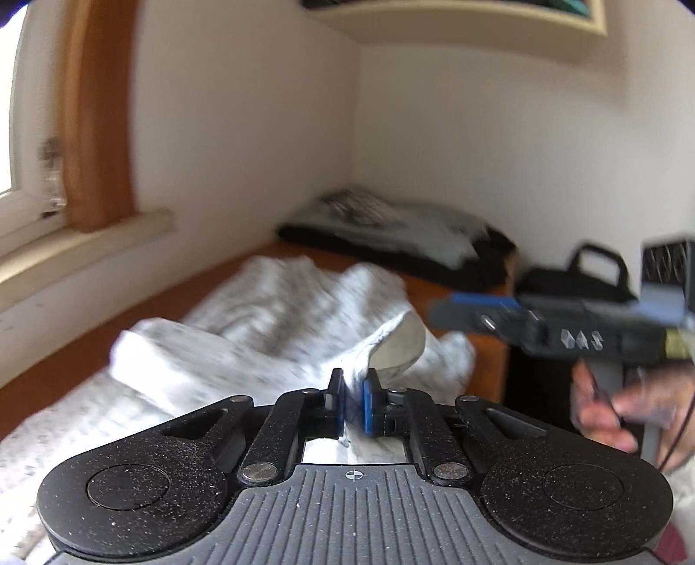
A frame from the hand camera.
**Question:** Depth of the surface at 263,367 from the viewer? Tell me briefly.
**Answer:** Maybe 24.1 cm.

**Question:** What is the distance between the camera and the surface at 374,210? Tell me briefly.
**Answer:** Roughly 60.9 cm from the viewpoint.

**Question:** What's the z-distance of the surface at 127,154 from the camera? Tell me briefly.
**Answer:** Maybe 27.3 cm.

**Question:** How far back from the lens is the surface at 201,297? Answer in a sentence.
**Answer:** It's 38.8 cm away.

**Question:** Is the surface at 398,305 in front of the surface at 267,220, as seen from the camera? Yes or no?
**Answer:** yes

